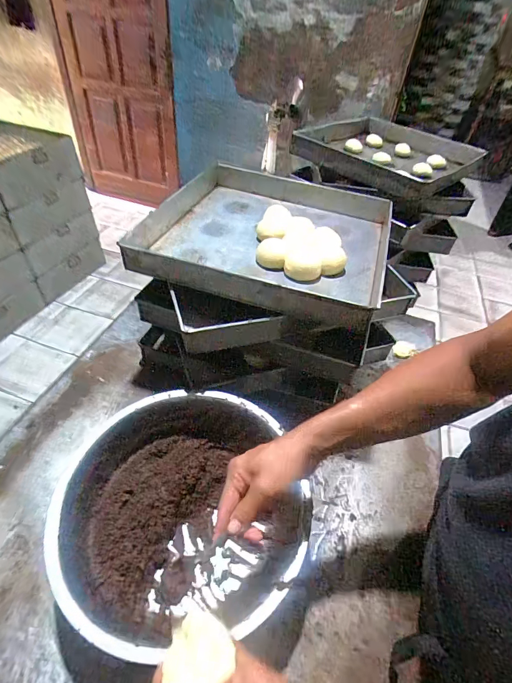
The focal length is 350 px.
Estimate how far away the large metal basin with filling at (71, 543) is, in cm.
53.9
